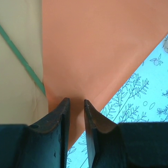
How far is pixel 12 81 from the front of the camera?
0.441ft

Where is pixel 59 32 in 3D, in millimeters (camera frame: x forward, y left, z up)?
(144, 26, 55)

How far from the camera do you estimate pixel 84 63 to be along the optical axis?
0.152m

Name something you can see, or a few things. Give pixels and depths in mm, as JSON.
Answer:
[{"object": "green stem", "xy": [10, 43], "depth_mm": 132}, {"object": "orange sheet", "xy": [104, 52], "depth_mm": 158}]

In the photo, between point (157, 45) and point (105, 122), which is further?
point (157, 45)

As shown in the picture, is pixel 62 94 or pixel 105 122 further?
pixel 62 94

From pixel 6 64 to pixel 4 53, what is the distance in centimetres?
1.2

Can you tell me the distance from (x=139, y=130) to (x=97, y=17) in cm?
14.8

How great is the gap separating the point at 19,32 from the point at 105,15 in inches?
3.78

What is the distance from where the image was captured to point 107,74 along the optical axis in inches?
6.28

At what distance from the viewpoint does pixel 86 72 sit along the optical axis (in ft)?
0.503

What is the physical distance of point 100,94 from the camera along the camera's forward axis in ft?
0.522

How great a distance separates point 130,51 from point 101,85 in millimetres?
56

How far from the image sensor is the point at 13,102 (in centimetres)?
13.5

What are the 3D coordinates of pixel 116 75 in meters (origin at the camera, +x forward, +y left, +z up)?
(0.163, -0.038, 0.010)

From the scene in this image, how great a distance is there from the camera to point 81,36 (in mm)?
150

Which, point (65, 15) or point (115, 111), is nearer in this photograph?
point (65, 15)

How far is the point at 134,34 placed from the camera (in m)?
0.167
